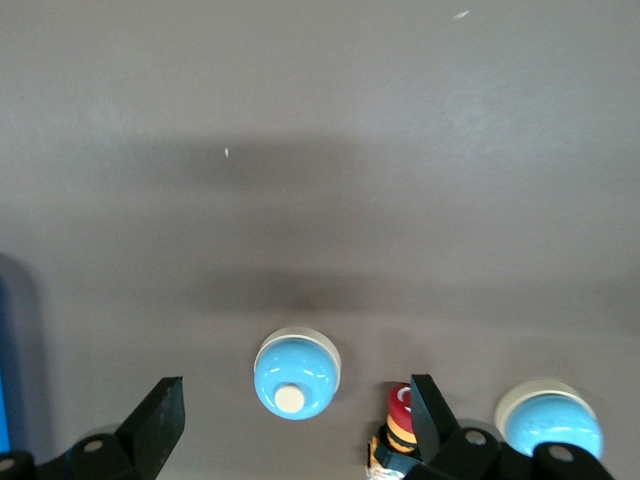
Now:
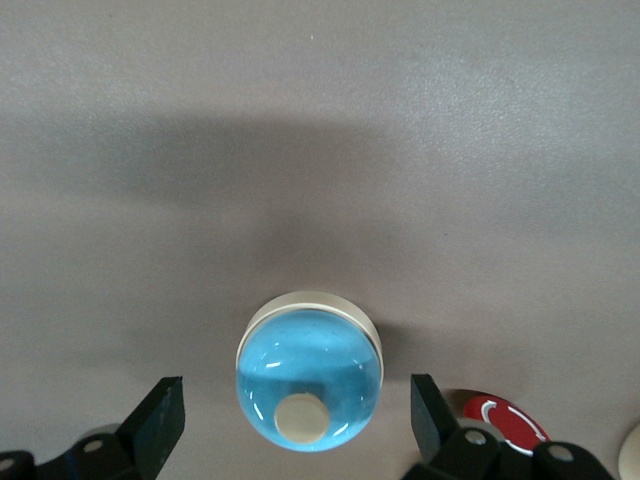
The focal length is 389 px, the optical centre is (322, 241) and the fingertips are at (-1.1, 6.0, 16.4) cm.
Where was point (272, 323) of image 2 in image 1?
[274, 346]
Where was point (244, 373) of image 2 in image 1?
[258, 375]
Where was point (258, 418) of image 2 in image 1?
[264, 396]
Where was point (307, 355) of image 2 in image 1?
[293, 365]
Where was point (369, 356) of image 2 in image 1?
[330, 367]
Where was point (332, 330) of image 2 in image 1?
[309, 351]
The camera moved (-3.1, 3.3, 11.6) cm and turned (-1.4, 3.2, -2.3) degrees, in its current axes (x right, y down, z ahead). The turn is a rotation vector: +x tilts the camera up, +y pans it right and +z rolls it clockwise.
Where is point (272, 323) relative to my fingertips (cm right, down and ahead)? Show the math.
In image 1: (274, 346)
Lens distortion: small
With the camera's turn undone = (274, 346) rotated by (1.4, -3.2, 2.3) degrees = (248, 334)
Parallax in x = 248 - 272 = -24 px
Pixels from centre = 248 - 322 = -74 px
Depth = (focal length * move right - pixels from centre * move ahead) / parallax = (389 * (-3.1) - (-74) * 11.6) / (-24) = (-1205.9 - (-858.4)) / (-24) = -347.5 / (-24) = 14.5 cm
Right of the camera = (x - centre x) * depth / focal length = (272 - 322) * 14.5 / 389 = -1.9 cm
Down from the camera = (y - centre y) * depth / focal length = (323 - 241) * 14.5 / 389 = 3.1 cm
From the fingertips = (right, down, depth) - fingertips = (-1.9, 3.1, 14.5) - (-1.1, 6.0, 16.4) = (-0.8, -2.9, -1.9) cm
If I closed now, would that point be between the fingertips? no
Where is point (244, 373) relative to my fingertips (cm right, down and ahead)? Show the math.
In image 1: (258, 375)
Lens distortion: small, but the parallax is too slight for a reliable depth
Estimated depth: about 14.7 cm
Right of the camera = (x - centre x) * depth / focal length = (244 - 322) * 14.7 / 389 = -2.9 cm
Down from the camera = (y - centre y) * depth / focal length = (373 - 241) * 14.7 / 389 = 5.0 cm
From the fingertips = (right, down, depth) - fingertips = (-2.9, 5.0, 14.7) - (-1.1, 6.0, 16.4) = (-1.8, -1.0, -1.7) cm
If I closed now, would that point be between the fingertips? maybe
